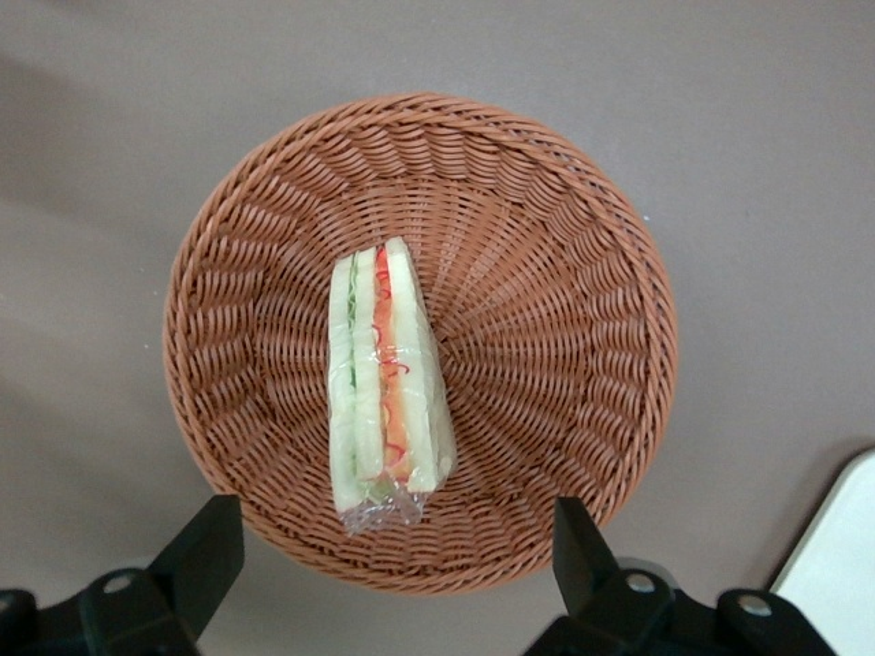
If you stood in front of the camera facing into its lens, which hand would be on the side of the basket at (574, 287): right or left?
left

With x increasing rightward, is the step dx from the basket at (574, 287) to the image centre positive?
no

